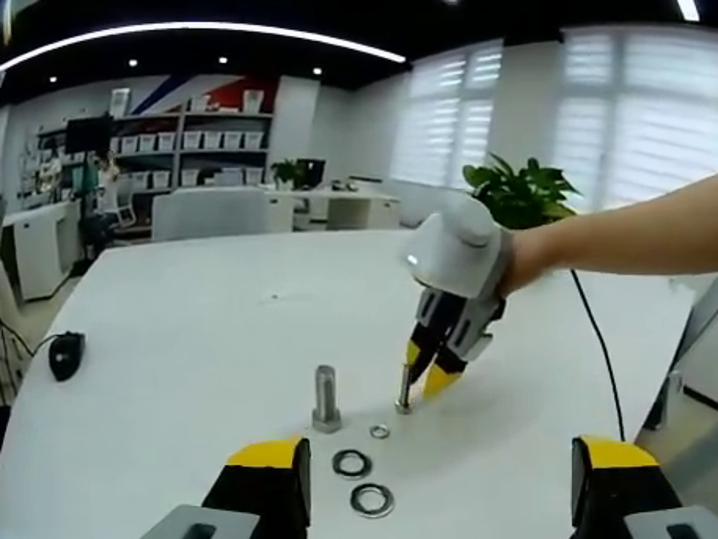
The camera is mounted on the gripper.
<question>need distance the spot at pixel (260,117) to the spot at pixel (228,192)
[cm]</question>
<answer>Approximately 318.5 cm</answer>
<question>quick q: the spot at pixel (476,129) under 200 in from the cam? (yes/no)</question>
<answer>Yes</answer>
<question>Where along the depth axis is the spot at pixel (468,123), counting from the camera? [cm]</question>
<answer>Approximately 279.8 cm</answer>
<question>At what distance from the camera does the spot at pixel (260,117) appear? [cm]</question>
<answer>Approximately 370.7 cm</answer>
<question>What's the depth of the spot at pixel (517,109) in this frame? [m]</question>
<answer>Approximately 2.305 m</answer>
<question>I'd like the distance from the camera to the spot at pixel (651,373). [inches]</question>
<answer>Approximately 15.9 in</answer>
